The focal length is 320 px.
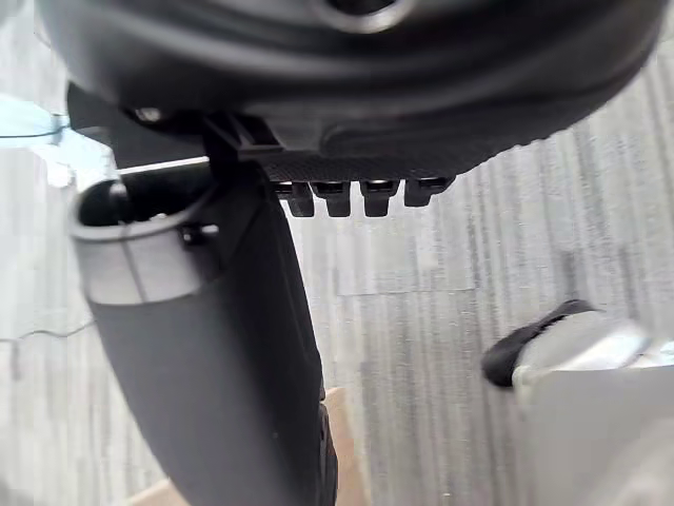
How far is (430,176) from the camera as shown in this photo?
85 mm

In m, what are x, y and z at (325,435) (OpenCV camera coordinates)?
(-0.005, 0.053, 0.094)

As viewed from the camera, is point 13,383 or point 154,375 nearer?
point 154,375

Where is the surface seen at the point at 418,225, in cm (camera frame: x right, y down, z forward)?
(14.8, -6.1, 62.1)

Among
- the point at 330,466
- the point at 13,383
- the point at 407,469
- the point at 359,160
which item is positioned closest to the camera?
the point at 359,160

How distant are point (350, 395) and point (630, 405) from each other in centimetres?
49.1

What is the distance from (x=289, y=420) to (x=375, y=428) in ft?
2.078

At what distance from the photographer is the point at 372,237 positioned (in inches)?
26.06

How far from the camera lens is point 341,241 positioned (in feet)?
2.272

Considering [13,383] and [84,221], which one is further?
[13,383]

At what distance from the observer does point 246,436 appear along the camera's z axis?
0.062 meters

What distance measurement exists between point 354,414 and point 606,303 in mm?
481

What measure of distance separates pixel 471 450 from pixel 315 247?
0.488m

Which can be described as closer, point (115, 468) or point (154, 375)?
point (154, 375)

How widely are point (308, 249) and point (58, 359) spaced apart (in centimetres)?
114.1

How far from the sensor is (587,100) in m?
0.054

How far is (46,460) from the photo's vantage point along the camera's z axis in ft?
3.823

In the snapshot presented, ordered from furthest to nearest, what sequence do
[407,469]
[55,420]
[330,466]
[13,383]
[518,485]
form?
[13,383]
[55,420]
[407,469]
[518,485]
[330,466]

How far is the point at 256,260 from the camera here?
6.0 cm

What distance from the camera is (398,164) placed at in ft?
0.249

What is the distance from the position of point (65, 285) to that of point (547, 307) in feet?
4.983

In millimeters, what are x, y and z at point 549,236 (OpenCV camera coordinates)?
(341, -32, 525)

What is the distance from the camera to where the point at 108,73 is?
0.047 meters
